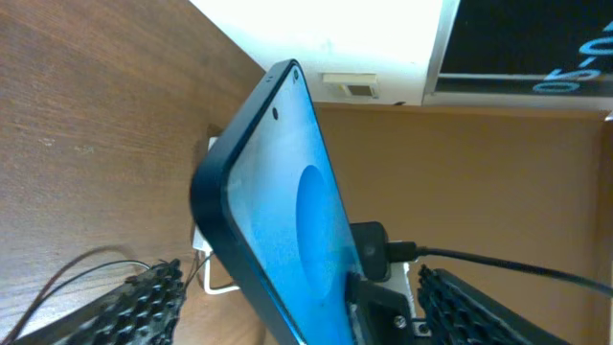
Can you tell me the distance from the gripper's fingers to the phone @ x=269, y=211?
About 35 millimeters

